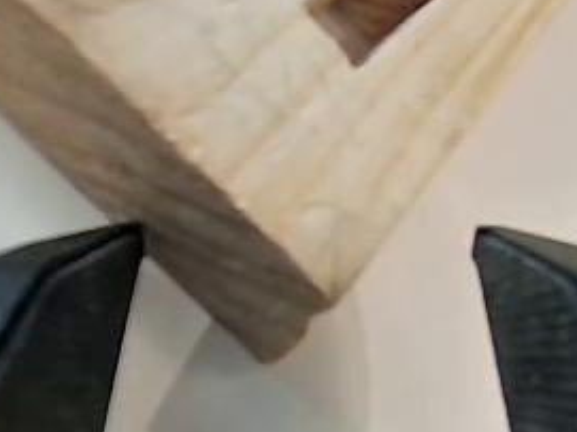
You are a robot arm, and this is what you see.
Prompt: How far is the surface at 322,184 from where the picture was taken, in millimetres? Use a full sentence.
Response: The depth of the surface at 322,184 is 95 mm.

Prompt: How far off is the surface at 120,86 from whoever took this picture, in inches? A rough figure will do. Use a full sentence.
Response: Relative to the camera, the surface at 120,86 sits at a depth of 3 in.

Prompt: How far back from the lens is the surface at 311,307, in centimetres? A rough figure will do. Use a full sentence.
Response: Seen from the camera, the surface at 311,307 lies at a depth of 9 cm.

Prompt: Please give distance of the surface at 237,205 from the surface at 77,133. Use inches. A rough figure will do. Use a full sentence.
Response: The actual distance between the surface at 237,205 and the surface at 77,133 is close to 1 in.

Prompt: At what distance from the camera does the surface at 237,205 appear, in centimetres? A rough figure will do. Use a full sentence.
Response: From the viewpoint of this photo, the surface at 237,205 is 9 cm away.

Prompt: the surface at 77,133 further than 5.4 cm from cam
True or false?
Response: true

